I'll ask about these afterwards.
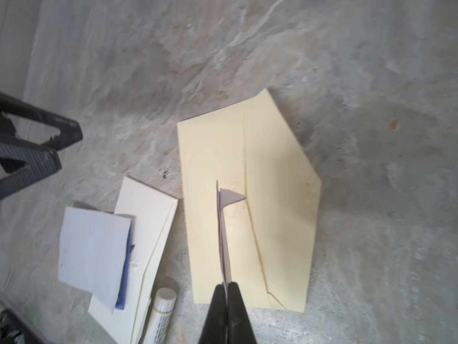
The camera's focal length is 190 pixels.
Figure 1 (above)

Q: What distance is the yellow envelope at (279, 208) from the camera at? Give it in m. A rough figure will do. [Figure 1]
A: 0.20 m
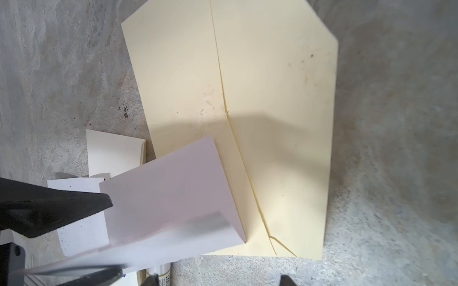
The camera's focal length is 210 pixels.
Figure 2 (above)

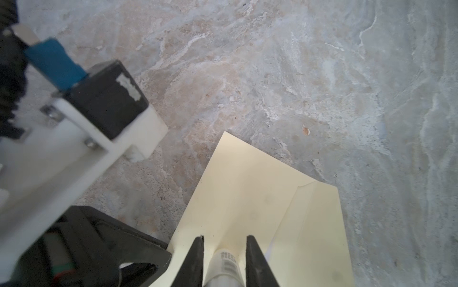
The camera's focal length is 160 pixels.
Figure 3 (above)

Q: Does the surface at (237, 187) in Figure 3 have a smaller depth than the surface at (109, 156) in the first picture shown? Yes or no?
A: yes
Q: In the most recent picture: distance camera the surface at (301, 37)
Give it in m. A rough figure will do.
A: 0.22 m
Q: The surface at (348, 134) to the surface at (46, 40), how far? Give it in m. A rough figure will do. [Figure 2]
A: 0.40 m
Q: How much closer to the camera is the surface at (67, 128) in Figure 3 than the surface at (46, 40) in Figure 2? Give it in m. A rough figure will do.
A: 0.23 m
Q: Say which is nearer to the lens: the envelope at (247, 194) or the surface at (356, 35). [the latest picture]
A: the envelope at (247, 194)
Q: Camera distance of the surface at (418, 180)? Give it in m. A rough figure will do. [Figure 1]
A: 0.17 m
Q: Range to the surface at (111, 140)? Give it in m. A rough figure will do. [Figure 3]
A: 0.08 m
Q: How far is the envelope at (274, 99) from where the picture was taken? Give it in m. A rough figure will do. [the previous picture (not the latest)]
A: 0.15 m
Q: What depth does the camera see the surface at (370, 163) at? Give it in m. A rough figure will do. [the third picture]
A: 0.18 m
